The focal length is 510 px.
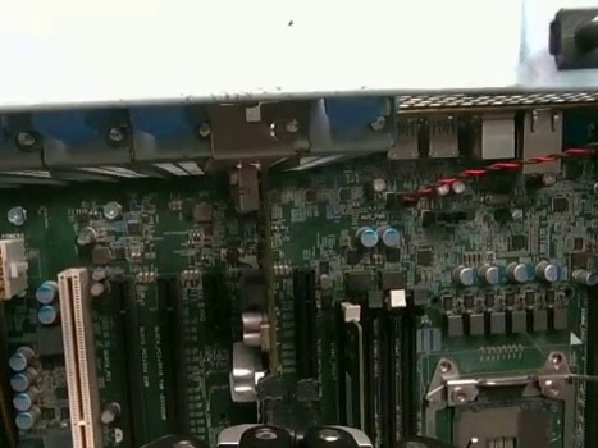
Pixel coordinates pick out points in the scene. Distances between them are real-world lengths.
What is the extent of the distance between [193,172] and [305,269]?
0.071m

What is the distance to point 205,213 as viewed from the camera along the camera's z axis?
0.736 feet

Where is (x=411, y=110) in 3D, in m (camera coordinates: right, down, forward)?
(0.043, -0.044, 0.202)

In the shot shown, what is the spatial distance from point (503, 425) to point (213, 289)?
0.157m

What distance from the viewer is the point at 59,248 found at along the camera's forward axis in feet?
0.712

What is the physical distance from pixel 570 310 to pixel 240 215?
6.59 inches

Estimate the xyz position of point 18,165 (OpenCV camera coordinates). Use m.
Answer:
(-0.066, -0.014, 0.113)

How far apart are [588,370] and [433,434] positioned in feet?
0.273

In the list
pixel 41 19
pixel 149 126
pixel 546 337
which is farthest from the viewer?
pixel 546 337

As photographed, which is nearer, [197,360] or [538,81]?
[538,81]

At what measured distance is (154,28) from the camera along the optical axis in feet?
0.246

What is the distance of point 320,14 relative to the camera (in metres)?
0.079

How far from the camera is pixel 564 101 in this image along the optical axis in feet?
0.673

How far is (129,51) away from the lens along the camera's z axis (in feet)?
0.245

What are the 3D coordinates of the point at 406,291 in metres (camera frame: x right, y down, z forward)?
(0.048, 0.031, 0.233)

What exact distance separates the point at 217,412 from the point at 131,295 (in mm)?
69

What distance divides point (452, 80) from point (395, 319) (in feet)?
0.546

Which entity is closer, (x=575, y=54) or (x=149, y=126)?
(x=575, y=54)

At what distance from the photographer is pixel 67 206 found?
21.7 centimetres

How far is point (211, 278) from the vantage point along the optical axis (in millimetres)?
223

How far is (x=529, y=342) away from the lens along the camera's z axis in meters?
0.251

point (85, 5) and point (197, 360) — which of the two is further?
point (197, 360)

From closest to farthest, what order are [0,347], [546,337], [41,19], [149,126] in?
[41,19] → [149,126] → [0,347] → [546,337]
